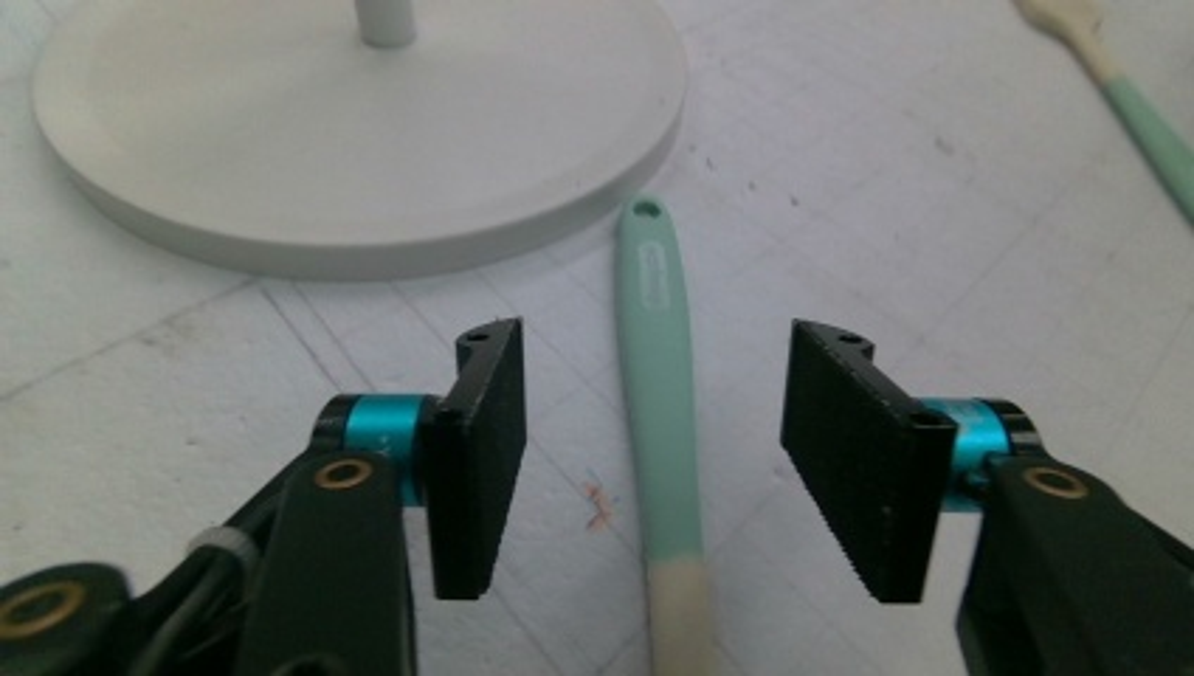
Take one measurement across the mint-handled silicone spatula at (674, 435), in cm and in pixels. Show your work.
Physical size ≈ 1.5 cm
Edges: (633, 439), (698, 434)
Size in the image = √((698 - 633)² + (439 - 434)²) = 65 px
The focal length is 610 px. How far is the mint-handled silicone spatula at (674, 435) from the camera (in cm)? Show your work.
Distance from the camera = focal length × physical size / size in the image = 610 × 1.5 / 65 = 14.1 cm
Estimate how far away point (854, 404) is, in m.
0.081
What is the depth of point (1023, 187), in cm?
20.8
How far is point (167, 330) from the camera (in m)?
0.142
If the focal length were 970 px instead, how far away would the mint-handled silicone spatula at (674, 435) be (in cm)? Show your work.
Distance from the camera = focal length × physical size / size in the image = 970 × 1.5 / 65 = 22.4 cm
